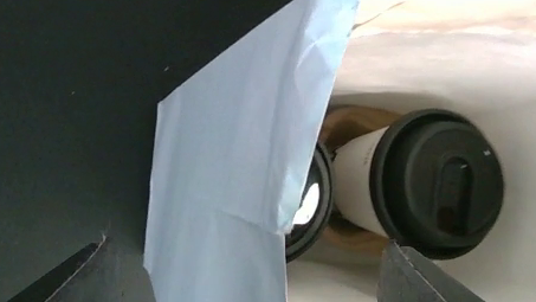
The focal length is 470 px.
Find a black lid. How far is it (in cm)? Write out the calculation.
Position in the image: (438, 187)
Edges: (377, 151), (498, 214)
Span in the image = sqrt((498 - 377)^2 + (214 - 151)^2) = 136 px
True span: about 7.9 cm
Distance from the camera = focal length * true span / span in the image = 470 * 7.9 / 136 = 27.3 cm
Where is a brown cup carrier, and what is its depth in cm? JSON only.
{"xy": [348, 122], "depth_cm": 31.7}
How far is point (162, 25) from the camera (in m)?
0.362
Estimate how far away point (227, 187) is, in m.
0.140
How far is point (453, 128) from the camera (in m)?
0.264
